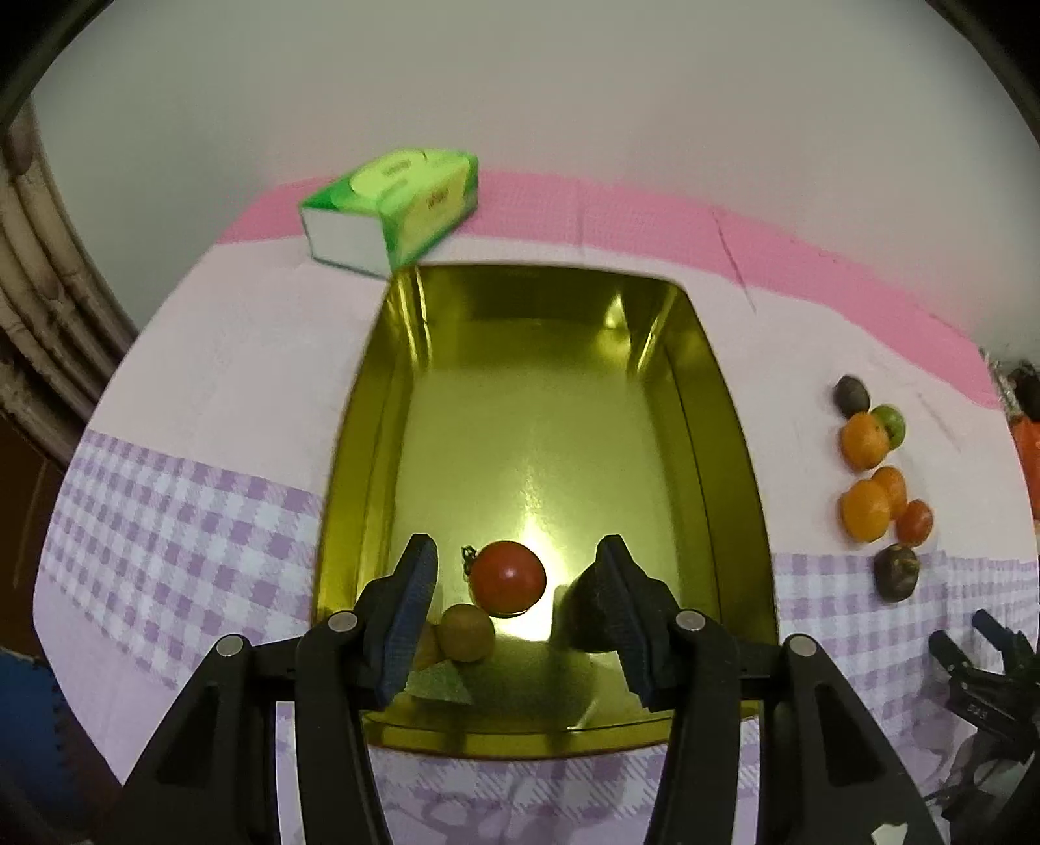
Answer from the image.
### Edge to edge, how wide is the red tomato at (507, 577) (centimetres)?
3.2 centimetres

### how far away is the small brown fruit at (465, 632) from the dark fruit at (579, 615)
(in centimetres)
5.5 centimetres

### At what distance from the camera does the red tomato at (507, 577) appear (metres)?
0.153 metres

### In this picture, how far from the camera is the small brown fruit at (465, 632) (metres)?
0.146 metres

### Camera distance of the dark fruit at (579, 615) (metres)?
0.170 metres

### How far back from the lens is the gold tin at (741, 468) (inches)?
6.4 inches

